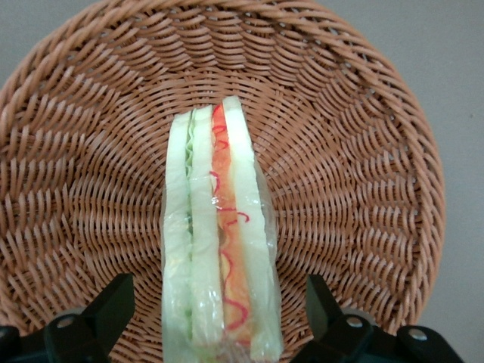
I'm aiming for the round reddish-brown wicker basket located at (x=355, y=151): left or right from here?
Right

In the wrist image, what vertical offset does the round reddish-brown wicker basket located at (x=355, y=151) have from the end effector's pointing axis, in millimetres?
Up 68 mm

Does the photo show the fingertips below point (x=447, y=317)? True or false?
False

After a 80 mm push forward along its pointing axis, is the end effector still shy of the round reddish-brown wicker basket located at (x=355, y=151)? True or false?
False

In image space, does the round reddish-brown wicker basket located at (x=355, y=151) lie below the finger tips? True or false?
False

